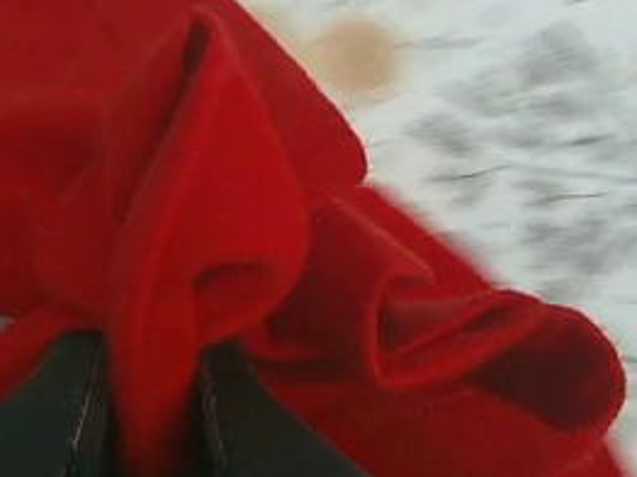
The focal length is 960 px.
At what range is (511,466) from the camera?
0.148 metres

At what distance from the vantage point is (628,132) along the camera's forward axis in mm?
359

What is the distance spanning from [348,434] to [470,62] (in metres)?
0.214

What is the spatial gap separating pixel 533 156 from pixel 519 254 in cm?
3.4

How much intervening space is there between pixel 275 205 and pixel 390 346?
1.14 inches

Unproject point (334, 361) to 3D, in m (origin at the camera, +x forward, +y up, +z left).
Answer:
(0.141, -0.018, -0.002)

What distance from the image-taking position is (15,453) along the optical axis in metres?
0.085

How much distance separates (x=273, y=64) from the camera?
21.6cm

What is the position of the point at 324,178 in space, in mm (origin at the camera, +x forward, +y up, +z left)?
(205, 13, -1)

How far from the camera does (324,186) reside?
0.205 meters

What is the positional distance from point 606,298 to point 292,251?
0.789 ft

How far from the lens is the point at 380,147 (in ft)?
1.034

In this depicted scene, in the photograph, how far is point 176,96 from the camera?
129mm

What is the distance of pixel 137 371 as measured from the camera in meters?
0.112

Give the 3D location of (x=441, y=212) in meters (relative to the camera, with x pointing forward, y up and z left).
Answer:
(0.323, 0.009, -0.039)

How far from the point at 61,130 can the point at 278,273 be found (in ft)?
0.277

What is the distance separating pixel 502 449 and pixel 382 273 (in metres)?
0.033

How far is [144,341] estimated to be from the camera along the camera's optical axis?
11.3cm
